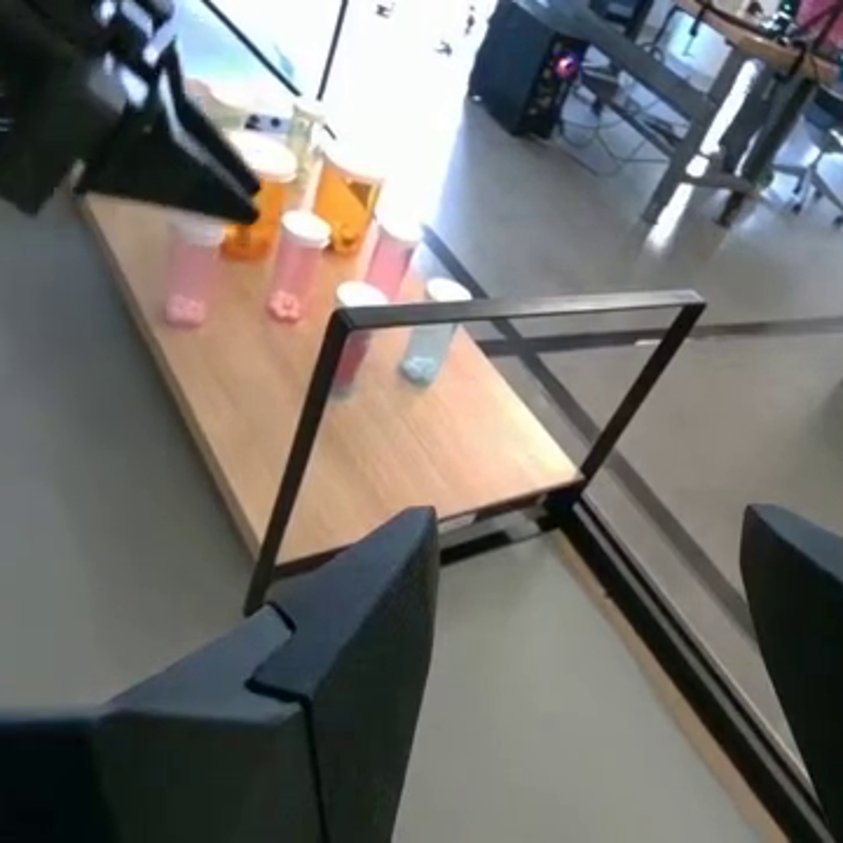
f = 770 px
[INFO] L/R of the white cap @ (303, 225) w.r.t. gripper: left
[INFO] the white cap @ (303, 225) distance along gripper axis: 13.2 in
